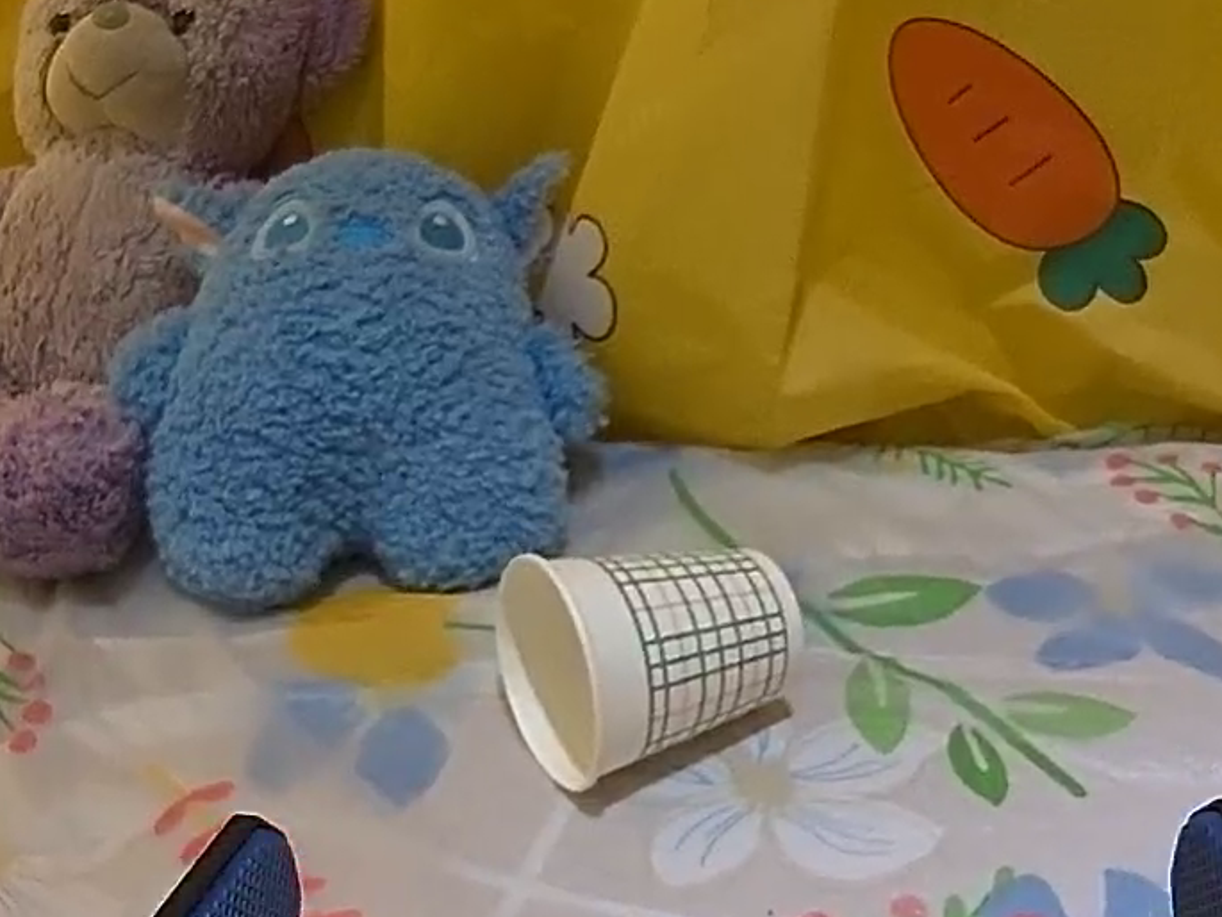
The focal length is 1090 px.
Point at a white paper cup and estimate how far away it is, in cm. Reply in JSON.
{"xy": [625, 655], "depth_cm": 29.4}
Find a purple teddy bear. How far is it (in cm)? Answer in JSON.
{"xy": [179, 43], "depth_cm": 43.1}
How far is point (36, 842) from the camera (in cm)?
26.7
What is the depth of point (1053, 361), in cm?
51.8
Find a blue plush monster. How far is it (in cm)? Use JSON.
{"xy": [368, 382], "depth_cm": 38.4}
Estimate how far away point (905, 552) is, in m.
0.425
